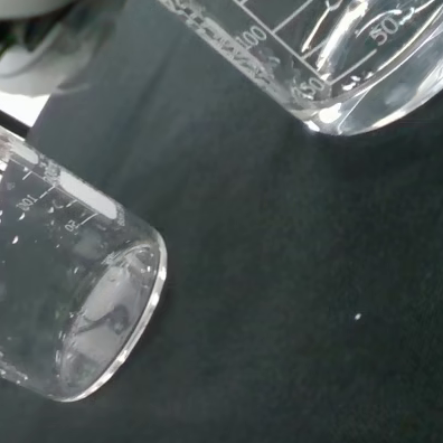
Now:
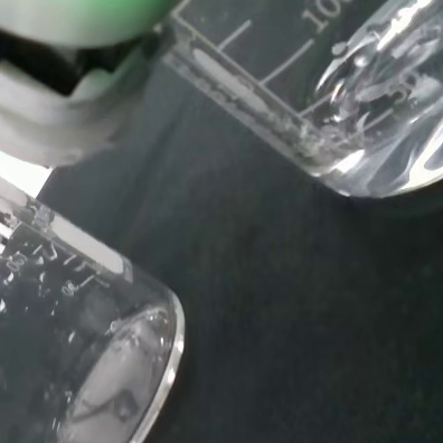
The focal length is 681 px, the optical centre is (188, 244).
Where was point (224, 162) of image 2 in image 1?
[206, 114]
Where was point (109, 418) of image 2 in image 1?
[105, 331]
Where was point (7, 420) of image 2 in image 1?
[24, 331]
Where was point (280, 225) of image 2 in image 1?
[246, 177]
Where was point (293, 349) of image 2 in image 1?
[248, 280]
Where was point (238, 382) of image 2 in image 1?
[206, 304]
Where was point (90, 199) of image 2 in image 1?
[86, 136]
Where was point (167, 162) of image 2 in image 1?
[157, 108]
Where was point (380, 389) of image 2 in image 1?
[304, 311]
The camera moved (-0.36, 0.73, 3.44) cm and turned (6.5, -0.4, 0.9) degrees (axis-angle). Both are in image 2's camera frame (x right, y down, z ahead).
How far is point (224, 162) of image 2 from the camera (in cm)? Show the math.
In image 1: (206, 114)
Lens distortion: small
Corrected for the turn = (206, 114) rotated by (-6.5, 0.4, -0.9) degrees = (209, 192)
Parallax in y = 192 - 162 = 30 px
Pixels from centre = 192 - 244 = -52 px
Depth = (focal length * move down - pixels from centre * move ahead) / parallax = (681 * 0.73 - (-52) * 3.44) / 30 = (497.13 - (-178.88)) / 30 = 676.01 / 30 = 22.5 cm
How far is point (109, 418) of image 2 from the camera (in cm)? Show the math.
In image 1: (105, 331)
Lens distortion: small
Corrected for the turn = (105, 331) rotated by (-6.5, 0.4, -0.9) degrees = (110, 412)
Parallax in y = 412 - 418 = -6 px, too small to triangulate
Estimated depth ≈ 15.1 cm
